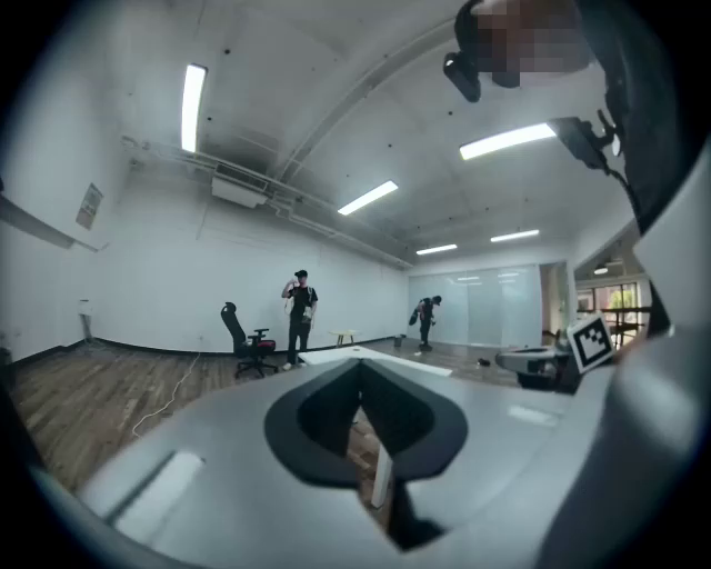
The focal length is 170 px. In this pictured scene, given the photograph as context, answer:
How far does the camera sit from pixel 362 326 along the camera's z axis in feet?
14.240

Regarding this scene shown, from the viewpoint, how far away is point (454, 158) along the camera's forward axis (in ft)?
6.977

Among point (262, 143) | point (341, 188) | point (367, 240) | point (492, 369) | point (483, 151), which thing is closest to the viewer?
point (483, 151)

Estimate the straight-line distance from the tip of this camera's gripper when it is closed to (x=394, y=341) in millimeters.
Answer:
4509

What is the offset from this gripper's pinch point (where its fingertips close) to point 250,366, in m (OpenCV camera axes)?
(-1.458, 1.109, 1.825)

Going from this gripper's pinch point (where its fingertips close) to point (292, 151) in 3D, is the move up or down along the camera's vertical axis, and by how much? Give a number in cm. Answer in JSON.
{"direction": "up", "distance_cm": 189.1}

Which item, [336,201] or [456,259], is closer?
[336,201]

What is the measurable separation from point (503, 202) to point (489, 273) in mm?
1914

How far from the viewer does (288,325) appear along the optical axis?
9.942 ft

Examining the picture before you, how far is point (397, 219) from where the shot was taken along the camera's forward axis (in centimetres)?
426.2

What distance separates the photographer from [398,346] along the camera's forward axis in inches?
163.92

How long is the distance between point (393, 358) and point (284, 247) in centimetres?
284.3

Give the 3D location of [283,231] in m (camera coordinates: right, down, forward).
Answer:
(-1.432, -0.970, 3.084)

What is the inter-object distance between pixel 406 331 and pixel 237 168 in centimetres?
598.4

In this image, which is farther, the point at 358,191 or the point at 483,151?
the point at 358,191

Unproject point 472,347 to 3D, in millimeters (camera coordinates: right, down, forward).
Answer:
(3058, 1754, 3788)

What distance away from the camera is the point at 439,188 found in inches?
114.21

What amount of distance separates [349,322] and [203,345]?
9.863 ft

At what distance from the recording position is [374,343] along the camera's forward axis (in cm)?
438.2

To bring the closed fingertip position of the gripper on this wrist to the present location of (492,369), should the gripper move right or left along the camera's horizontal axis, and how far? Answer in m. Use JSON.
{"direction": "right", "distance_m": 2.286}

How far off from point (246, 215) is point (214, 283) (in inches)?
51.52

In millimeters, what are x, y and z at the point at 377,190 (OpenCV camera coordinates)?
(266, -1199, 2066)

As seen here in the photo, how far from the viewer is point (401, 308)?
5586 millimetres

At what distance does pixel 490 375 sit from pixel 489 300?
98.97 inches

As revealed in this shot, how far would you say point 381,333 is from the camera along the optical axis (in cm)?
481.9

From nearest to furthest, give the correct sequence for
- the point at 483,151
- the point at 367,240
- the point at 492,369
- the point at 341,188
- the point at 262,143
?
the point at 483,151 < the point at 262,143 < the point at 492,369 < the point at 341,188 < the point at 367,240
